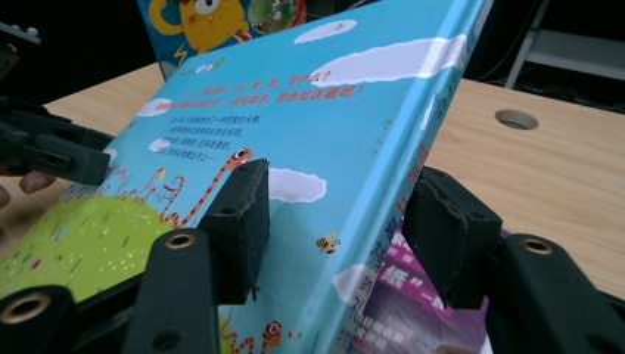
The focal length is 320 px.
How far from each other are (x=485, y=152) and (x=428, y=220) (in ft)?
1.007

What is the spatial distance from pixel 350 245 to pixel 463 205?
2.9cm

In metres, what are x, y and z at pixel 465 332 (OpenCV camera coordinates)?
(0.077, 0.078, 0.159)

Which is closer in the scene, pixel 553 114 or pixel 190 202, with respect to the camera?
pixel 190 202

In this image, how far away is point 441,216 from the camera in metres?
0.080

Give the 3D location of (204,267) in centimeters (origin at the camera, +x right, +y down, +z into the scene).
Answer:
(-2.0, 1.7, 6.0)

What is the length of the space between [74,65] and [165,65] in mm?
771

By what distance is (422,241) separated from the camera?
0.091 metres

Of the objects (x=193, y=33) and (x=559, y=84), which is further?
(x=559, y=84)

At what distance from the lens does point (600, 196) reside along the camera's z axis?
29.4 cm

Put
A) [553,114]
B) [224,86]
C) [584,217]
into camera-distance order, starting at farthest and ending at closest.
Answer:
1. [553,114]
2. [584,217]
3. [224,86]

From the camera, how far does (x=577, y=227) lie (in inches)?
10.53

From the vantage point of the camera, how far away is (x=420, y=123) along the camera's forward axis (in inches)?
3.75

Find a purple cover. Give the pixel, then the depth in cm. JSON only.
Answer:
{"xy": [411, 310], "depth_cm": 16.8}

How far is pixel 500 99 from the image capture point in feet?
1.440

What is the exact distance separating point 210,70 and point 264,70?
0.078 m

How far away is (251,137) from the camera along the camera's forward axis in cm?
15.9

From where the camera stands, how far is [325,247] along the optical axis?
0.275 ft
